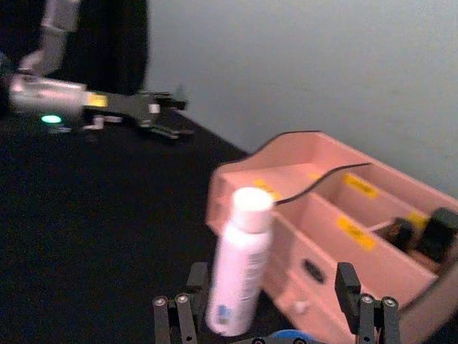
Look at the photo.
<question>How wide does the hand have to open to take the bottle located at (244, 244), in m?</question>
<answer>Approximately 0.043 m</answer>
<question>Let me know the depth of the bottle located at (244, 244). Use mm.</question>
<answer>Approximately 259 mm</answer>
